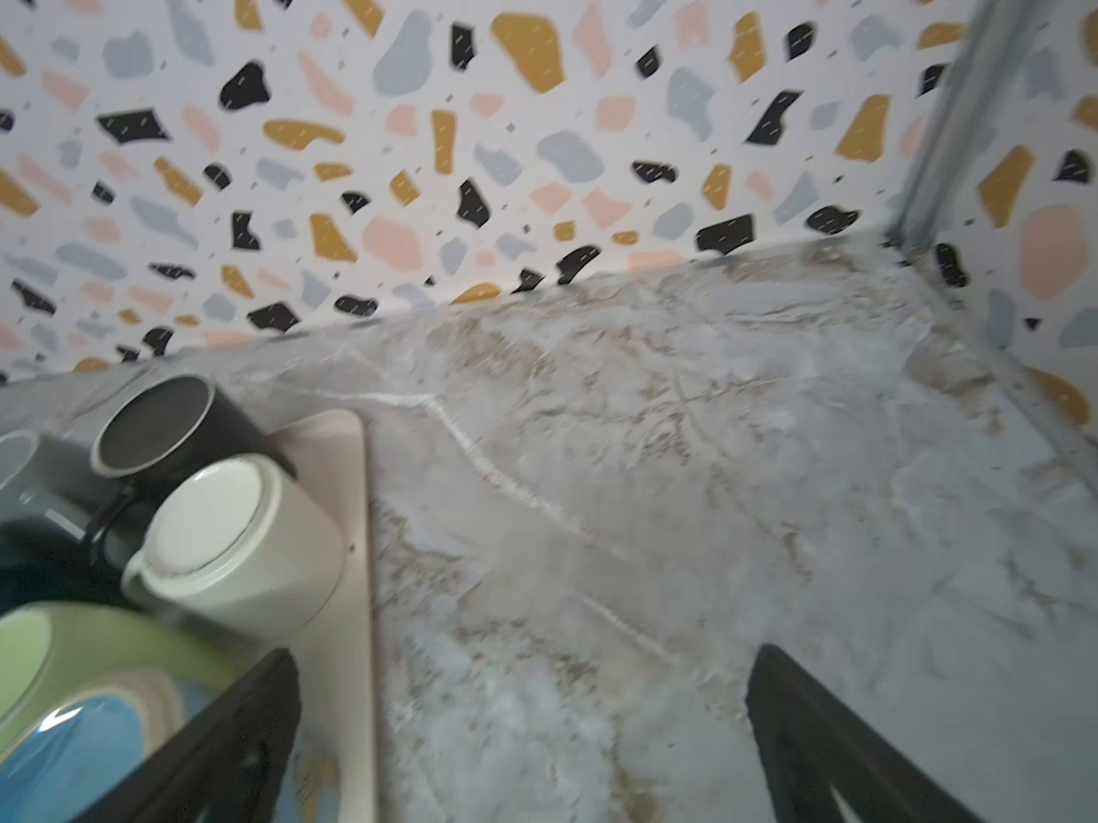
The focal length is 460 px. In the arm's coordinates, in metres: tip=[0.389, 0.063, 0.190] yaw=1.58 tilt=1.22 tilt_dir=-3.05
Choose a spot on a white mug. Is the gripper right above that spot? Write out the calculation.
White mug: at (244, 550)
Spot straight below the gripper: (597, 783)
Error right in the image: about -0.173 m
Error up in the image: about 0.087 m
Image right, in the arm's axes = (cos(yaw), sin(yaw)) = (cos(1.58), sin(1.58)) = (-0.009, 1.000)
Image up, in the arm's axes = (-sin(yaw), cos(yaw)) = (-1.000, -0.009)
Move = error right * image right + error up * image up = -0.173 * (-0.009, 1.000) + 0.087 * (-1.000, -0.009) = (-0.085, -0.174) m
Target = tip + move = (0.389, 0.063) + (-0.085, -0.174) = (0.304, -0.111) m
Distance to move = sqrt((-0.085)^2 + (-0.174)^2) = 0.194 m
Lined up (within 0.02 m)? 0.194 >= 0.02, so no
